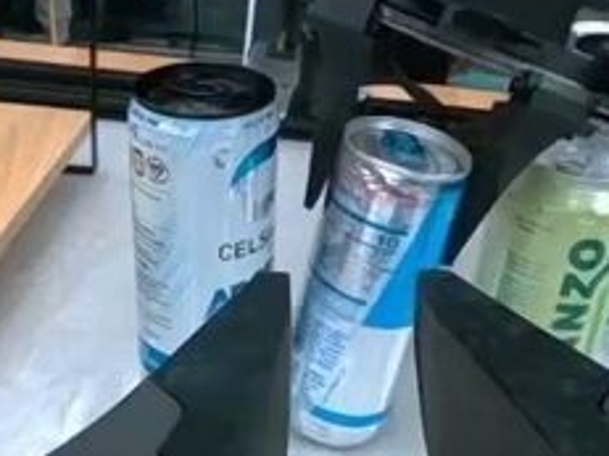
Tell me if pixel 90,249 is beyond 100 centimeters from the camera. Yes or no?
No
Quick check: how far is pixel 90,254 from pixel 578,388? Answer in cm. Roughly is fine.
Straight line: 45 centimeters.
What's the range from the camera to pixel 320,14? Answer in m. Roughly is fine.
That's 0.30 meters.
